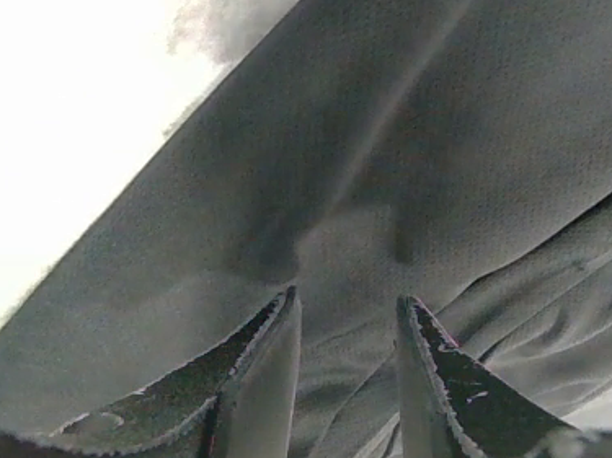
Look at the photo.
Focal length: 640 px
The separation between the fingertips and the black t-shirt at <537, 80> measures 66 mm.
